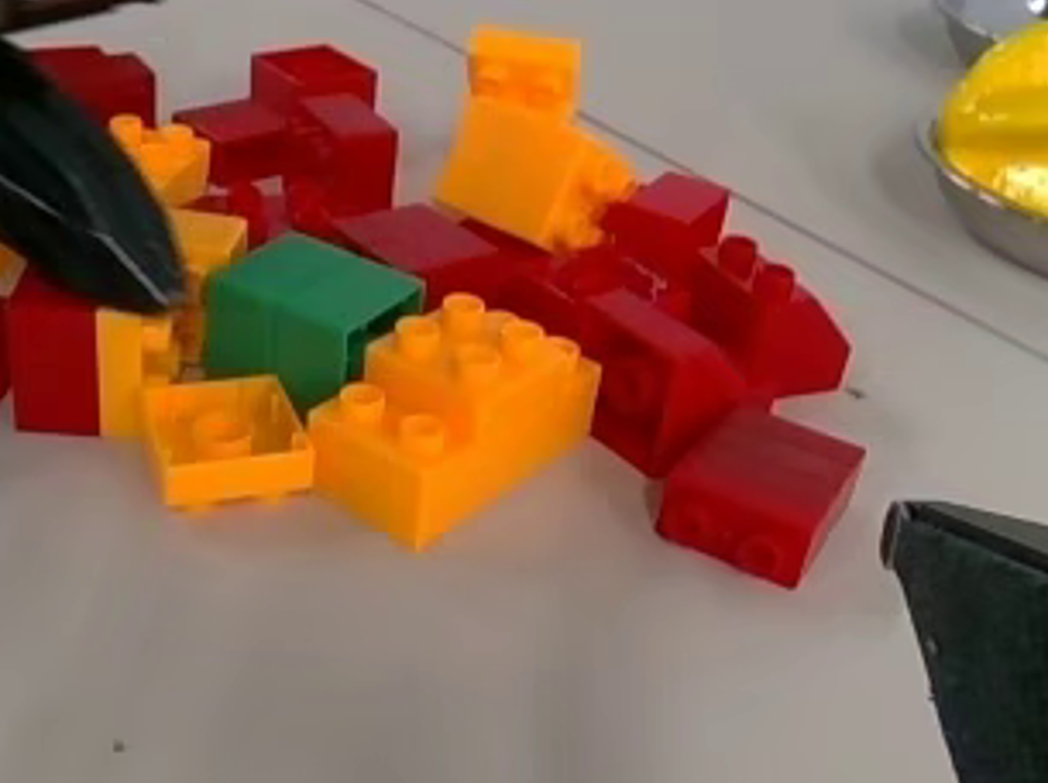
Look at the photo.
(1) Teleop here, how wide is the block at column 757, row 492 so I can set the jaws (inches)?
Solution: approx. 1.3 in
